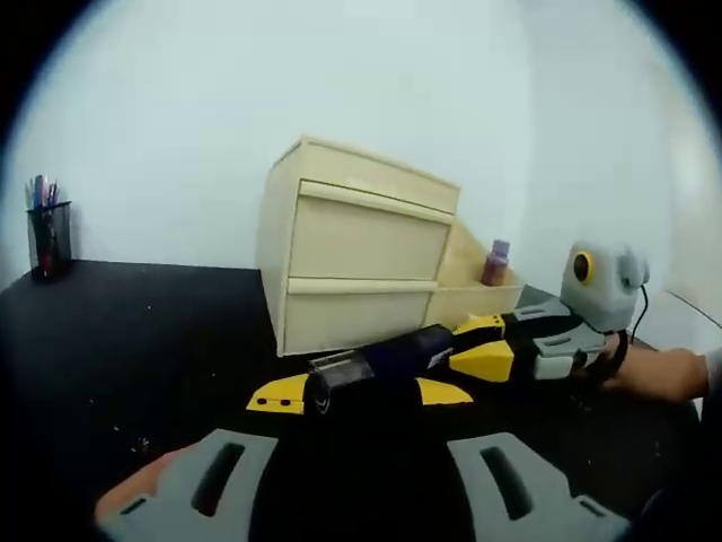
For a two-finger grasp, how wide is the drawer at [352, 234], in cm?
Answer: 5.7 cm
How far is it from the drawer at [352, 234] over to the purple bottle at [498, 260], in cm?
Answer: 26.1 cm
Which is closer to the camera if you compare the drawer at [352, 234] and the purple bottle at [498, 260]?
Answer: the drawer
